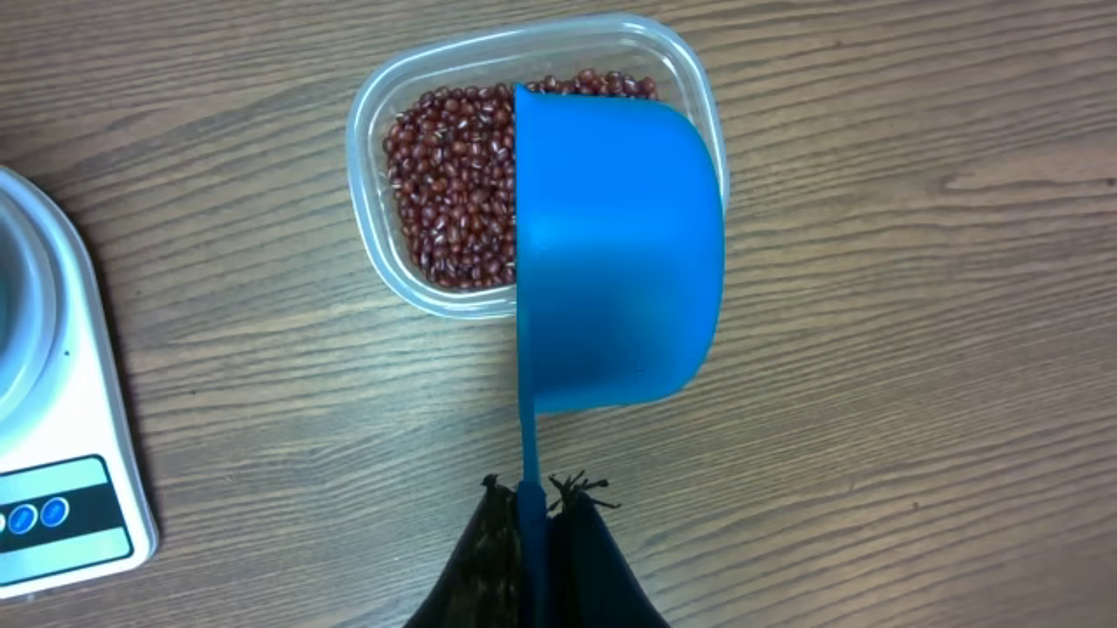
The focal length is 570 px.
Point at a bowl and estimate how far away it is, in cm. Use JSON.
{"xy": [622, 42], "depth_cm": 24.9}
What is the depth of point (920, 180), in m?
0.337
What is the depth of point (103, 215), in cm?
28.7
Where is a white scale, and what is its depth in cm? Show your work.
Position in the image: (79, 534)
Endpoints: (78, 234), (78, 581)
Size in pixels = 581 - 234 = 347 px
True size: about 17.0 cm
Distance = focal length * true size / size in pixels = 570 * 17.0 / 347 = 27.9 cm
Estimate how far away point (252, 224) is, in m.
0.296
